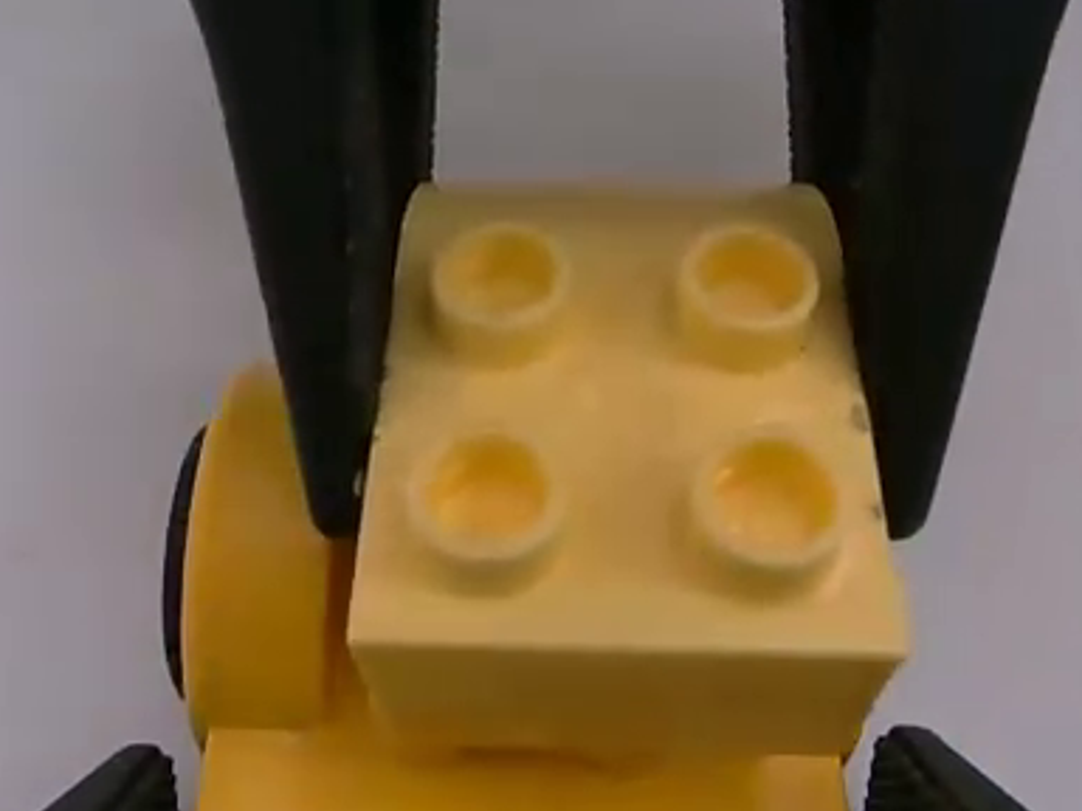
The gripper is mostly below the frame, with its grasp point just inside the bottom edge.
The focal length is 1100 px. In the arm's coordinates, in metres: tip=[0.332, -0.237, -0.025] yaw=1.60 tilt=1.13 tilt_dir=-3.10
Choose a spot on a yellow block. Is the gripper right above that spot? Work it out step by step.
Yellow block: at (626, 435)
Going straight down, the gripper lands at: (522, 801)
Offset right in the picture ≈ 0.007 m
Offset up in the picture ≈ 0.012 m
Picture right, in the arm's axes = (cos(yaw), sin(yaw)) = (cos(1.60), sin(1.60)) = (-0.029, 1.000)
Picture up, in the arm's axes = (-sin(yaw), cos(yaw)) = (-1.000, -0.029)
Move = offset right × picture right + offset up × picture up = 0.007 × (-0.029, 1.000) + 0.012 × (-1.000, -0.029) = (-0.012, 0.007) m
Goal = tip + move = (0.332, -0.237) + (-0.012, 0.007) = (0.320, -0.230) m
Distance to move = √((-0.012)² + 0.007²) = 0.014 m
Lined up (within 0.02 m)? 0.014 < 0.02, so yes
